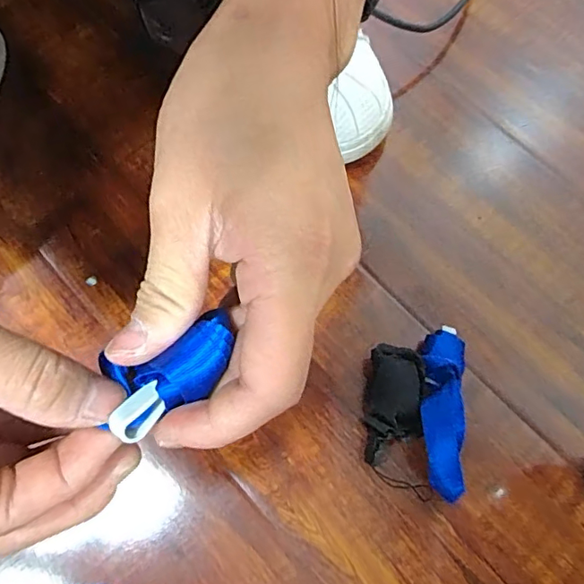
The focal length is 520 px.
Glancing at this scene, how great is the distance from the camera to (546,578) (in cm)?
28.9

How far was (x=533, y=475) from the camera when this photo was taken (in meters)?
0.302

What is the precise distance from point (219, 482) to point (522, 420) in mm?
185

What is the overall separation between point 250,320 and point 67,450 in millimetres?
69

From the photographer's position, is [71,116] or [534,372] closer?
[534,372]

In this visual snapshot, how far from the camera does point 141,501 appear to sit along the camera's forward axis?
299mm

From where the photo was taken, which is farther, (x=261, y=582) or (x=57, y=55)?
(x=57, y=55)

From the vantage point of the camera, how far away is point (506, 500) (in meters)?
0.298

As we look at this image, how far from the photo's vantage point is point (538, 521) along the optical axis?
29.6 cm

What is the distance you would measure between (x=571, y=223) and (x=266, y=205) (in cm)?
29.2

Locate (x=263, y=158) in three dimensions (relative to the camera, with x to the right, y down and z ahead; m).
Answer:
(-0.007, -0.035, 0.136)

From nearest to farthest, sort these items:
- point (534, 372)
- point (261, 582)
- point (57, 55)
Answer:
point (261, 582), point (534, 372), point (57, 55)

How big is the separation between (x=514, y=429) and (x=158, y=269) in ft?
0.826

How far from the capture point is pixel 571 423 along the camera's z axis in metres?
0.313

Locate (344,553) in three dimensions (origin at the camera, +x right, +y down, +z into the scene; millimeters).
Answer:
(29, 146, 291)

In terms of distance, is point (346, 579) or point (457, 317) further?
point (457, 317)

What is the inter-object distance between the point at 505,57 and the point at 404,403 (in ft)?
0.921

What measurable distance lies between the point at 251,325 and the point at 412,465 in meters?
0.210

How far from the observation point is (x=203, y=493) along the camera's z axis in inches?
11.87

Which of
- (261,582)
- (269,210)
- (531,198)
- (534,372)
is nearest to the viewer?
(269,210)

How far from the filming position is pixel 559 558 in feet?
0.955

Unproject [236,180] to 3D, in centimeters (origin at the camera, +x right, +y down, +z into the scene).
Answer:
(-1.5, -2.9, 13.6)

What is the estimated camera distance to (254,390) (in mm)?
133
